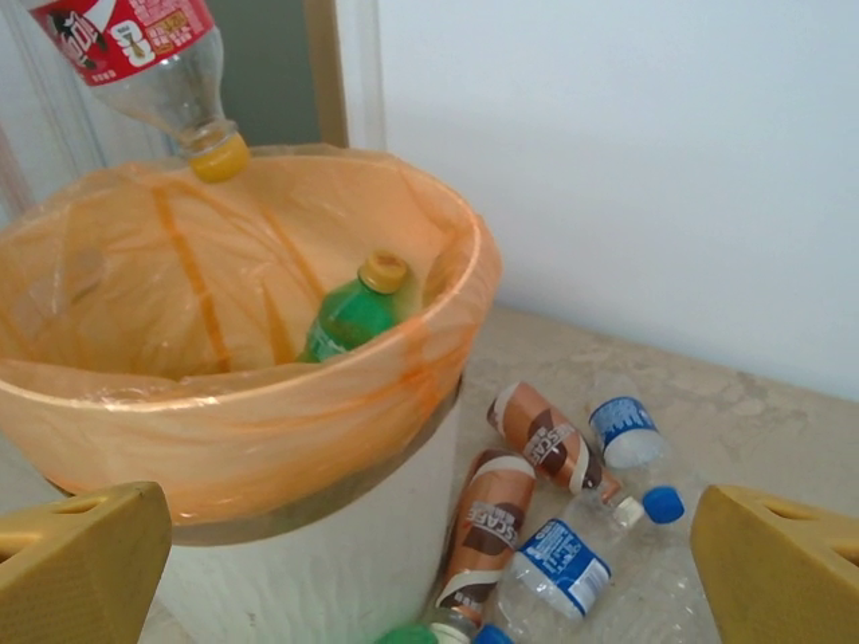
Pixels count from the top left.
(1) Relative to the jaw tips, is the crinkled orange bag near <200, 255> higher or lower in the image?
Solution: Higher.
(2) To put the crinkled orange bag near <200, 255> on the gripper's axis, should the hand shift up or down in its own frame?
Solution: Down.
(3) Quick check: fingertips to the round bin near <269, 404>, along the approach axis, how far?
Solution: 8.7 centimetres.
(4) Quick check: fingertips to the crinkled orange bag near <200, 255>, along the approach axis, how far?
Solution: 31.0 centimetres.
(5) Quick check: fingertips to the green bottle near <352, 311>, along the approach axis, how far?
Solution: 28.2 centimetres.
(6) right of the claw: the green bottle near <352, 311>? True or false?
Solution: False.
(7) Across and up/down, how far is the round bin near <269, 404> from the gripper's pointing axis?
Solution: Left 5.9 centimetres, then down 4.1 centimetres.
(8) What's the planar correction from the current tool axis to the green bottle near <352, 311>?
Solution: Left 5.9 centimetres, then down 9.9 centimetres.
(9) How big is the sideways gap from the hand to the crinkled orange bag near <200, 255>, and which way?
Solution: Left 17.7 centimetres.
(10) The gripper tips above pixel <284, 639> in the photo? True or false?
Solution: True.
